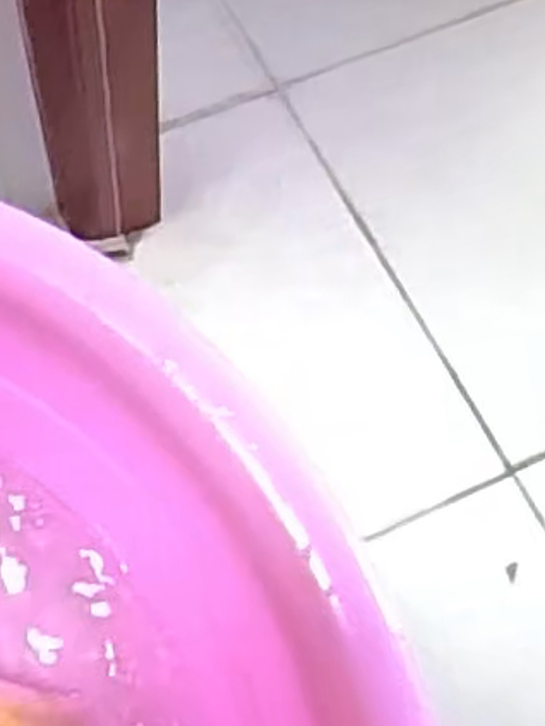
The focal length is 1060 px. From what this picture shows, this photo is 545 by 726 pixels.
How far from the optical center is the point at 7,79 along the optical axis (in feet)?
1.722

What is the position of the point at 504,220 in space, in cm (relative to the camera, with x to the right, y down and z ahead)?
(15.6, -9.8, 73.1)

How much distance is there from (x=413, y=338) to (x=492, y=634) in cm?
18.1

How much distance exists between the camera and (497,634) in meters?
0.628

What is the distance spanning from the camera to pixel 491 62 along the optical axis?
777 mm

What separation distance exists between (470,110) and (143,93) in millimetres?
233

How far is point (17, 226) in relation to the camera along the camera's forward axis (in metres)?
0.312

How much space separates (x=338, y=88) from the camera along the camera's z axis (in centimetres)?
75.7

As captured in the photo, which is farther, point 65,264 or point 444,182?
point 444,182

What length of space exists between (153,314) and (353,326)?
39.8 cm

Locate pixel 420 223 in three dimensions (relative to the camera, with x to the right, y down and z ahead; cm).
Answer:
(9.9, -9.5, 72.7)

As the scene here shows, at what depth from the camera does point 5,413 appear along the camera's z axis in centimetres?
37.6

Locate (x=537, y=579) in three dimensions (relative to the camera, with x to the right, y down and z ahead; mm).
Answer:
(145, 117, 638)

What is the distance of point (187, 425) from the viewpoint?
304 millimetres

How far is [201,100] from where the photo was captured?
0.731 metres

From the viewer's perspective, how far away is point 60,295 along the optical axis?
1.000 ft

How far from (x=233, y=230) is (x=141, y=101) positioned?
109mm

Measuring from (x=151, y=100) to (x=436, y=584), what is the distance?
14.09 inches

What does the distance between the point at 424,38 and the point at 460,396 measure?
0.891ft
